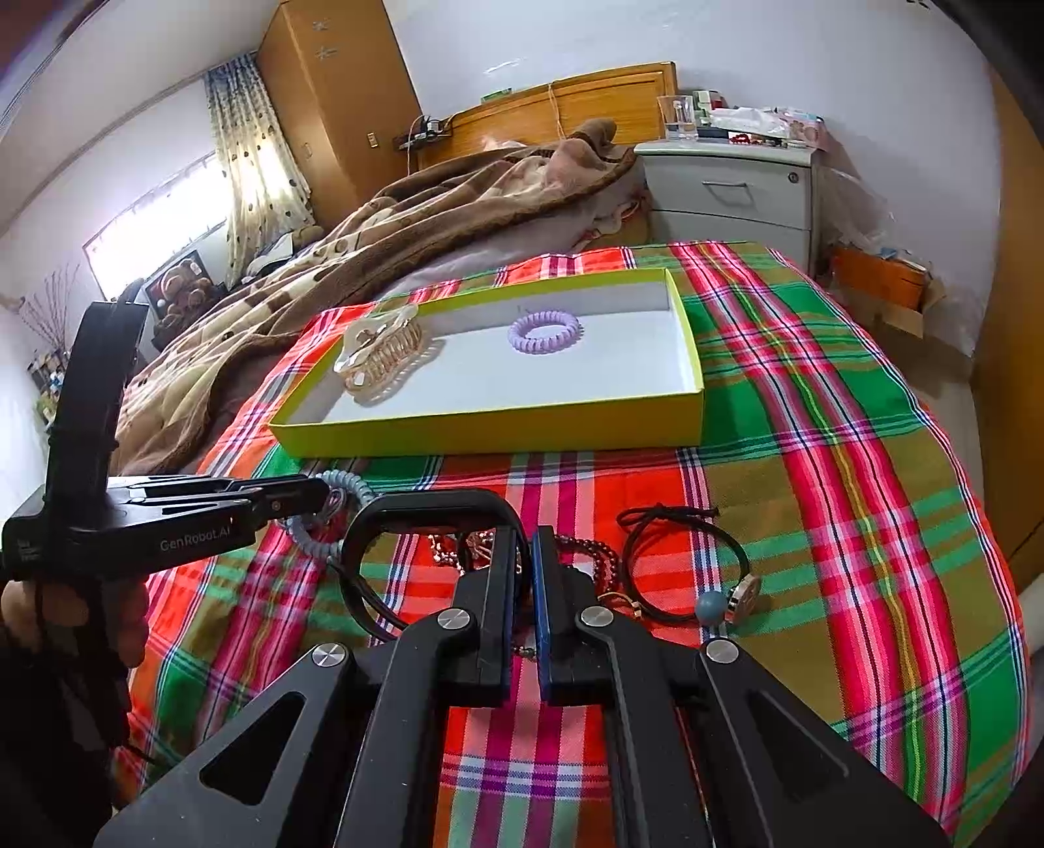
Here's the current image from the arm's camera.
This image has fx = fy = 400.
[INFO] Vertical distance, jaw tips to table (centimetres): 3.6
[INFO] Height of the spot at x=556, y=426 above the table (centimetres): 2.0
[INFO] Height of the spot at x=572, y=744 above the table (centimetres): 0.0
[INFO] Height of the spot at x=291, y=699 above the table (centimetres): 9.1
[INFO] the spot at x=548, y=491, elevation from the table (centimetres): 0.0
